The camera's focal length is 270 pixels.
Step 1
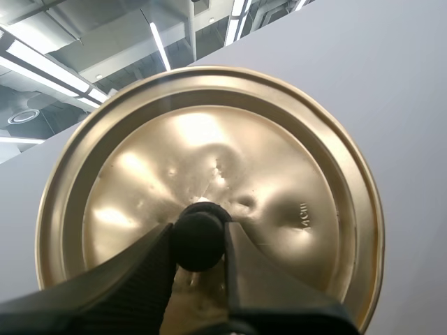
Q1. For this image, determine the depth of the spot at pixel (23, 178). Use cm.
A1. 36.3 cm

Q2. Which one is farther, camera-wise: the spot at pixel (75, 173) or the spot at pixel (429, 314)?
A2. The spot at pixel (429, 314)

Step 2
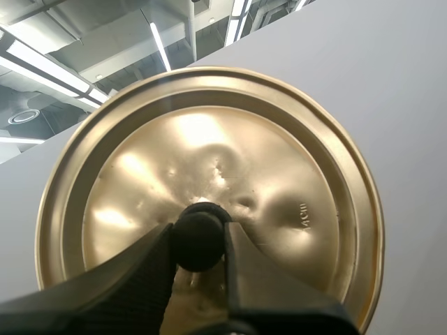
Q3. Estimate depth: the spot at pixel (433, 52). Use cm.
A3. 40.8 cm

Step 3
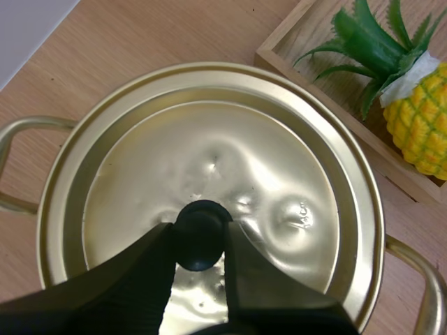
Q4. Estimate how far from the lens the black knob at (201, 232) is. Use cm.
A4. 11.8 cm

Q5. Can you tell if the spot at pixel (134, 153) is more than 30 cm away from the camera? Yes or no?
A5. No

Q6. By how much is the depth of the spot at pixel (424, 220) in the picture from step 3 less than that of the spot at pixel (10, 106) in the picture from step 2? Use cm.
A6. 148.8 cm

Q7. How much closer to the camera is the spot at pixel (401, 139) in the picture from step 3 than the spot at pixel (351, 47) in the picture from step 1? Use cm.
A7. 24.1 cm

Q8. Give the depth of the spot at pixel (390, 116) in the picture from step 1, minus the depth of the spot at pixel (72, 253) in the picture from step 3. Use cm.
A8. 26.8 cm

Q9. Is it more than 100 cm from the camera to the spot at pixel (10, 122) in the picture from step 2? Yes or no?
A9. Yes

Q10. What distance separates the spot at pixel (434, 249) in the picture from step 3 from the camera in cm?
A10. 19.7 cm

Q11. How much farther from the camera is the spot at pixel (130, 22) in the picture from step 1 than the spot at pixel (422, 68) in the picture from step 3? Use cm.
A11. 140.3 cm

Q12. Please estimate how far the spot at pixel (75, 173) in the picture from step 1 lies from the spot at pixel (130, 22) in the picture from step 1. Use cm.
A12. 169.5 cm

